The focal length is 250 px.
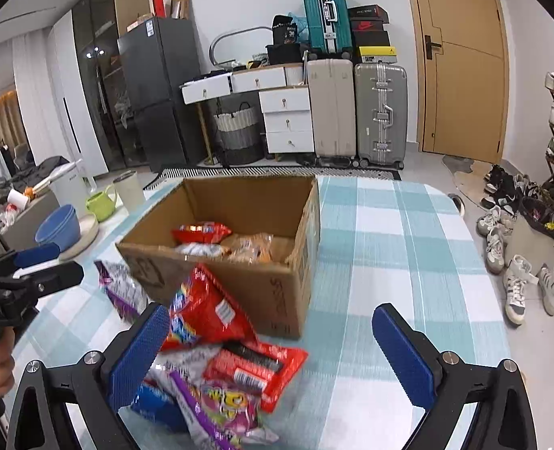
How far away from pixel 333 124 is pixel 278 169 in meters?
0.591

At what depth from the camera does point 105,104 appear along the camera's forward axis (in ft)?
7.237

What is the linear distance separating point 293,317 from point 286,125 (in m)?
1.828

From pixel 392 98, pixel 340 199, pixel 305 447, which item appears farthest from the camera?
pixel 392 98

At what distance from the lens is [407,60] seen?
5.255ft

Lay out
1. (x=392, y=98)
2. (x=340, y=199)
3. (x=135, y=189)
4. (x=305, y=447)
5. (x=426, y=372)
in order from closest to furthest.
1. (x=426, y=372)
2. (x=305, y=447)
3. (x=340, y=199)
4. (x=135, y=189)
5. (x=392, y=98)

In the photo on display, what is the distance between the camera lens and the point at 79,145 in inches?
97.25

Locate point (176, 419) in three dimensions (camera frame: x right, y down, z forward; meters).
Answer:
(-0.084, 0.162, 0.146)

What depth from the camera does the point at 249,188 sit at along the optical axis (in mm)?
346

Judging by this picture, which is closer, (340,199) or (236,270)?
(236,270)

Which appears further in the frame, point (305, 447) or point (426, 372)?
point (305, 447)

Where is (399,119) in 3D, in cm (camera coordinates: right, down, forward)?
(86.2, -75.4, 148.0)

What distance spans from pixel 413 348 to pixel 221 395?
162mm

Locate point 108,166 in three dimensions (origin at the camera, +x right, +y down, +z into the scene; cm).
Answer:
(-226.1, -81.9, 270.0)

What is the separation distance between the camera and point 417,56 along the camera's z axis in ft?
5.023

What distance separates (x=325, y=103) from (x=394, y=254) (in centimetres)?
159.4

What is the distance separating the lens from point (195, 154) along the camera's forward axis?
90.96 inches

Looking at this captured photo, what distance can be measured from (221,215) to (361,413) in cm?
33.6

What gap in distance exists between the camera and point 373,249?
35.0 centimetres

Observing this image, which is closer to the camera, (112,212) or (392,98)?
(112,212)

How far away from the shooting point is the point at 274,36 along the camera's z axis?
1514 millimetres

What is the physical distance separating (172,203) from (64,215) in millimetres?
604

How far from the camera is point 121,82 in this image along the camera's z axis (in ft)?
6.699
